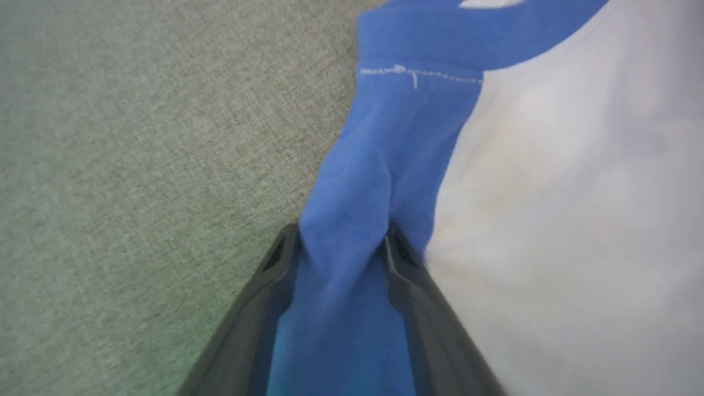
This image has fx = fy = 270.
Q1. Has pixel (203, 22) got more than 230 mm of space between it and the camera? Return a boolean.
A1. False

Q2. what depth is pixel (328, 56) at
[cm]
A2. Around 10.2 cm

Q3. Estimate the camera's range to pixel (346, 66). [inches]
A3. Around 4.0 in

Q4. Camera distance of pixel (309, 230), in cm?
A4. Around 9.0 cm

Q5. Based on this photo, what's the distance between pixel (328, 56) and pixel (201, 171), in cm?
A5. Around 6.3 cm

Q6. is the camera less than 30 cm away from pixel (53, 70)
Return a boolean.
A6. True

